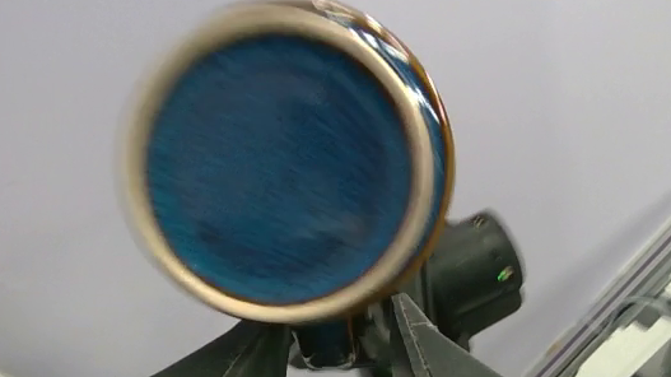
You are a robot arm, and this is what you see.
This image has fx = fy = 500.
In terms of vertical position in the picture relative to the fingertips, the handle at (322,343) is further down.
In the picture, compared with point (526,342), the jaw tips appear higher.
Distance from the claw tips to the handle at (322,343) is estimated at 0.018m.
